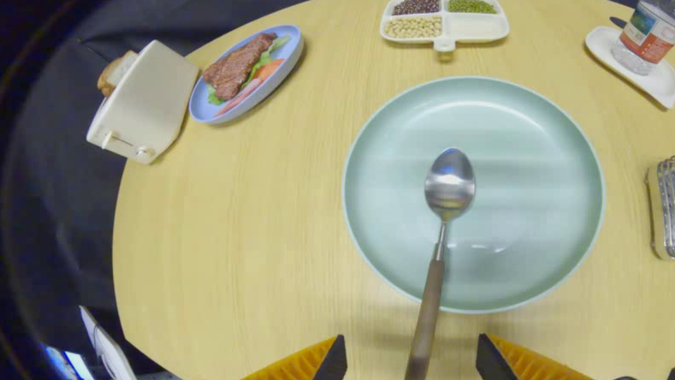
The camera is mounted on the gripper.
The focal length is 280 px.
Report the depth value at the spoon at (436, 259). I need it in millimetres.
170
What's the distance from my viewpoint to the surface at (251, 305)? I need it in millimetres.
249
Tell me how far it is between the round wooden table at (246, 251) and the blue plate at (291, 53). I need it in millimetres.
266
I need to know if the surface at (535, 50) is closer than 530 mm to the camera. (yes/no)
yes
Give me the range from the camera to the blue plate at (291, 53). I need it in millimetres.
303
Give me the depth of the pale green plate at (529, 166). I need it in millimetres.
177
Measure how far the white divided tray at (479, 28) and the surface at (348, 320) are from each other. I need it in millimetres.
382
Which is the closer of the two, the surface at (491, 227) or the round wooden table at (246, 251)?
surface at (491, 227)
